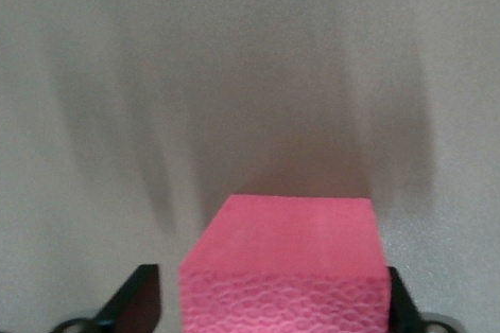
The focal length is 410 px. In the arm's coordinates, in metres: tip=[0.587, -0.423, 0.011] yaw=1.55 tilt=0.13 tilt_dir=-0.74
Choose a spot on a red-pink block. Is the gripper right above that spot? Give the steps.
Red-pink block: at (283, 279)
Spot straight below the gripper: (267, 293)
Gap right in the image ≈ 0.012 m
Gap up in the image ≈ 0.032 m
Image right, in the arm's axes = (cos(yaw), sin(yaw)) = (cos(1.55), sin(1.55)) = (0.021, 1.000)
Image up, in the arm's axes = (-sin(yaw), cos(yaw)) = (-1.000, 0.021)
Move = gap right × image right + gap up × image up = 0.012 × (0.021, 1.000) + 0.032 × (-1.000, 0.021) = (-0.032, 0.013) m
Target = tip + move = (0.587, -0.423) + (-0.032, 0.013) = (0.555, -0.410) m
Length of the move = √((-0.032)² + 0.013²) = 0.035 m
Lined up (within 0.02 m)? 0.035 ≥ 0.02, so no
